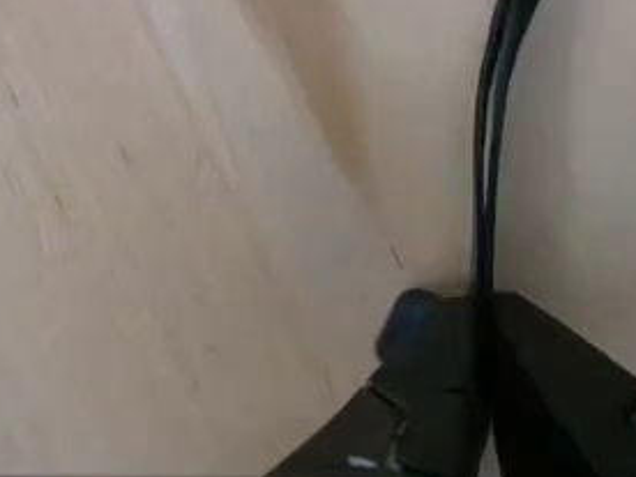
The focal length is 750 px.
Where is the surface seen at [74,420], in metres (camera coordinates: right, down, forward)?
(-0.034, 0.025, 0.111)

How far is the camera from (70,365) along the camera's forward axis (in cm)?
10.9

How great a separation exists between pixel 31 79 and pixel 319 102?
3.8 centimetres

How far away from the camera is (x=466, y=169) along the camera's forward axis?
0.332 ft

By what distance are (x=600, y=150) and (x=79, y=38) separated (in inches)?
2.84

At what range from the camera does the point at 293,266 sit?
4.13 inches

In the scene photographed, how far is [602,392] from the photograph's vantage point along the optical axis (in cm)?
7.1

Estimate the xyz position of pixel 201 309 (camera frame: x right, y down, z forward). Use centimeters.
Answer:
(-1.6, 1.0, 10.7)

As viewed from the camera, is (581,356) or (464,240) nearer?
(581,356)

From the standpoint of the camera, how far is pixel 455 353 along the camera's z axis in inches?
3.29

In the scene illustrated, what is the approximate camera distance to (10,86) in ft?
0.343

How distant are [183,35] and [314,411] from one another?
0.180ft

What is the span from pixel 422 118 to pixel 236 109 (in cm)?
2.5

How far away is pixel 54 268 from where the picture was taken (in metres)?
0.108

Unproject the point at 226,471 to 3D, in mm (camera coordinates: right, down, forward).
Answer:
(-13, 33, 110)

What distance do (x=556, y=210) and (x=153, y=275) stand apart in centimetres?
5.7

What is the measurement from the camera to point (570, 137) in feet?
0.326

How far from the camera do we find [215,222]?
0.105 metres

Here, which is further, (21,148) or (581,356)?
(21,148)
